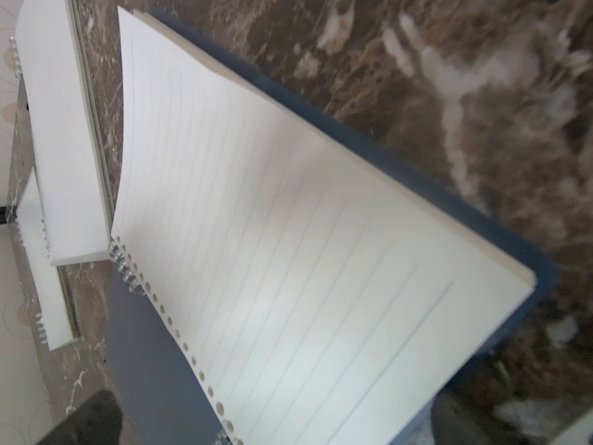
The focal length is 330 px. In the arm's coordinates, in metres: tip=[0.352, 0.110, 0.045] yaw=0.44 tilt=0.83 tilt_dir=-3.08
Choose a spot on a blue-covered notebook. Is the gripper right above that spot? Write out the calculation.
Blue-covered notebook: pixel (325, 284)
Where the gripper would land: (338, 362)
Gap right in the picture ≈ -0.006 m
Gap up in the picture ≈ 0.025 m
Picture right, in the arm's axes = (cos(yaw), sin(yaw)) = (cos(0.44), sin(0.44)) = (0.905, 0.426)
Picture up, in the arm's axes = (-sin(yaw), cos(yaw)) = (-0.426, 0.905)
Move = gap right × picture right + gap up × picture up = -0.006 × (0.905, 0.426) + 0.025 × (-0.426, 0.905) = (-0.016, 0.020) m
Goal = tip + move = (0.352, 0.110) + (-0.016, 0.020) = (0.336, 0.130) m
Distance to move = √((-0.016)² + 0.020²) = 0.026 m
Lined up (within 0.02 m)? 0.026 ≥ 0.02, so no
